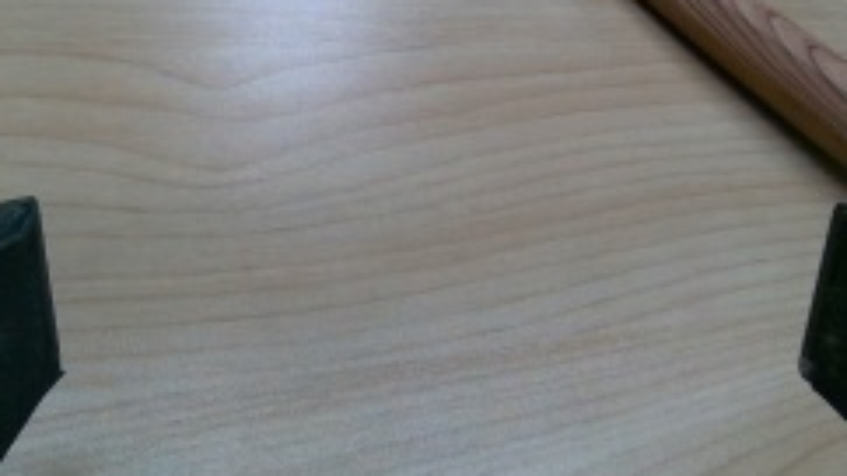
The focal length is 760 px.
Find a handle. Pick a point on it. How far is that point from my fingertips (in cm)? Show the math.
Where the fingertips would meet: at (417, 227), depth ≈ 11.2 cm
Handle: at (810, 85), depth ≈ 19.0 cm
Ahead = object depth − fingertip depth = 19.0 − 11.2 = 7.8 cm
Right of the fingertips ≈ 10.6 cm
Down from the fingertips ≈ -3.4 cm
Distance = √(ahead² + right² + down²) = √(7.8² + 10.6² + (-3.4)²) = 13.6 cm
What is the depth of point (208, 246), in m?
0.141
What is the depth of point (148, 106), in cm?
16.1
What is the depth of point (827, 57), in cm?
19.2
